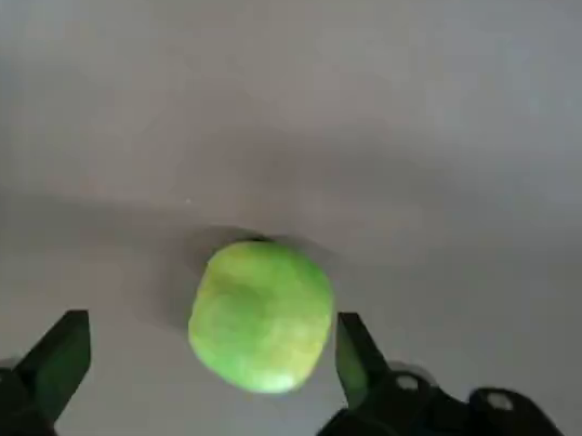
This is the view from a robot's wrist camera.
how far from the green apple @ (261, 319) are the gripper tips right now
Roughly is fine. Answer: The green apple @ (261, 319) is 2 in away.
